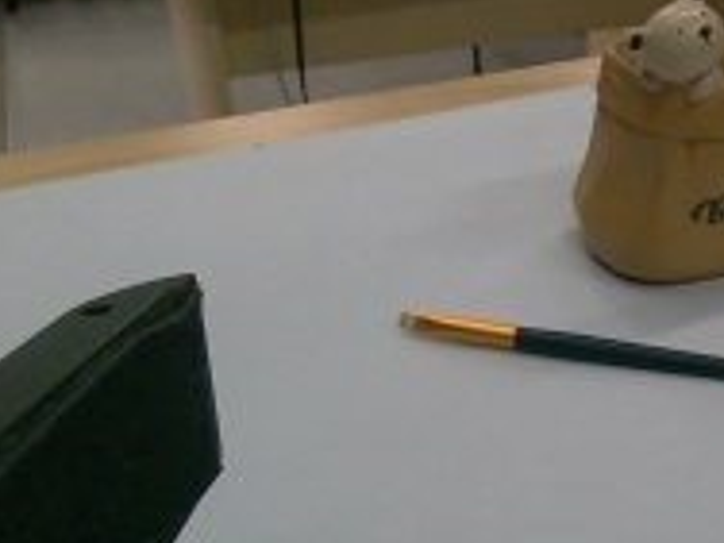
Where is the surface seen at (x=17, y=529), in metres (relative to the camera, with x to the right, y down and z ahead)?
(-0.025, 0.019, 0.067)

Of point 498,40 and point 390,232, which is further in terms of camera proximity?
point 498,40

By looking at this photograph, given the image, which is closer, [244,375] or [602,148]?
[244,375]

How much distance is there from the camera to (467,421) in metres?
0.250

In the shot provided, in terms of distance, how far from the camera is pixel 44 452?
7.0 cm

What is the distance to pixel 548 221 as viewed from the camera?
0.351 metres

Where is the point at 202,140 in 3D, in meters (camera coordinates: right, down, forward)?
(-0.086, -0.074, 0.503)

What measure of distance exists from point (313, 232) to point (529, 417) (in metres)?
0.143

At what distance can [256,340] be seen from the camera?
0.971 ft

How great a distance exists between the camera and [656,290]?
30.0cm

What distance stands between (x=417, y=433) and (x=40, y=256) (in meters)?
0.184

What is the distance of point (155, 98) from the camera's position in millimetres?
2638

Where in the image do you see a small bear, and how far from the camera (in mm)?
(679, 40), 249 mm

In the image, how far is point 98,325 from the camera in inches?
3.37

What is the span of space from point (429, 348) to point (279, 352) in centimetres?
5.0

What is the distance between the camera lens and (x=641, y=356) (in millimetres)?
260

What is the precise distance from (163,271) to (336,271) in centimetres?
6.5

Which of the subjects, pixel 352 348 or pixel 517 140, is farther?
pixel 517 140
